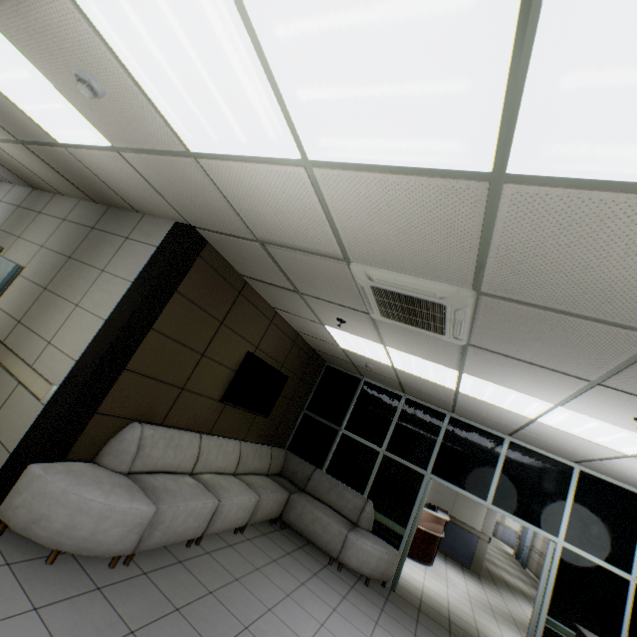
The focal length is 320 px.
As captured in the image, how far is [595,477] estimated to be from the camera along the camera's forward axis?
536cm

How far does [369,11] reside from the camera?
3.43 ft

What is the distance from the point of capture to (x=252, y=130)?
1.79m

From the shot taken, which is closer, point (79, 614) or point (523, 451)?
point (79, 614)

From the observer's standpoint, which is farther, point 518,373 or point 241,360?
point 241,360

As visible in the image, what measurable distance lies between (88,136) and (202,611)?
446 centimetres

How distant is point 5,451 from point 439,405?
6326 millimetres

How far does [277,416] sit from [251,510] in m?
1.92

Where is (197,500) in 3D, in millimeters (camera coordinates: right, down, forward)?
(-1419, 2132, 3738)

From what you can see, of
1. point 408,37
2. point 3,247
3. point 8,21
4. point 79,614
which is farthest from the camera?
point 3,247

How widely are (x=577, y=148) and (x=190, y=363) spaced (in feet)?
13.7

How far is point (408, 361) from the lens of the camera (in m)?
4.53

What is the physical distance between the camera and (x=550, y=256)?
5.32 ft

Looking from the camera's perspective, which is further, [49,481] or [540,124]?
[49,481]

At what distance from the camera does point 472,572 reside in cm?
966

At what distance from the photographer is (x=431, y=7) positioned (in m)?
0.97

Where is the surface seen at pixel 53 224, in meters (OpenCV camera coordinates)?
(-3.94, -1.40, 4.73)

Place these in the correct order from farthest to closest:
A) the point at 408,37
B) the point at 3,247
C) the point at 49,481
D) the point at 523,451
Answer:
1. the point at 523,451
2. the point at 3,247
3. the point at 49,481
4. the point at 408,37

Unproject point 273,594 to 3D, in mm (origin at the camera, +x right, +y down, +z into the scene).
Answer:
(-540, 3294, 3799)

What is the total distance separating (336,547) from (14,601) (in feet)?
14.4

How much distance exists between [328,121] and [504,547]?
87.3 feet

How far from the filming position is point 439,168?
1.46 meters

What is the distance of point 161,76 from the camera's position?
1.73 metres
